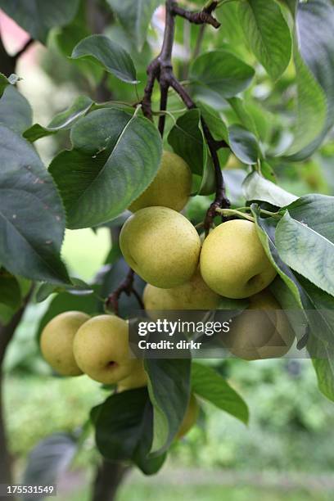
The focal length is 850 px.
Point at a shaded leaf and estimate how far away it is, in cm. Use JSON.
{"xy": [106, 165], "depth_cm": 65.4}
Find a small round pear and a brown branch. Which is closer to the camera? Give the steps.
Small round pear: pixel (160, 246), depth ≈ 64.4 cm
Brown branch: pixel (124, 290), depth ≈ 78.9 cm
Compare the depths: 64.4 < 78.9
Closer to the camera: small round pear
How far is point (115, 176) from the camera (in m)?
0.647
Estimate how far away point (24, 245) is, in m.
0.562
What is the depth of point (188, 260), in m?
0.652
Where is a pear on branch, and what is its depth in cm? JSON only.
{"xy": [167, 185], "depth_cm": 69.2}
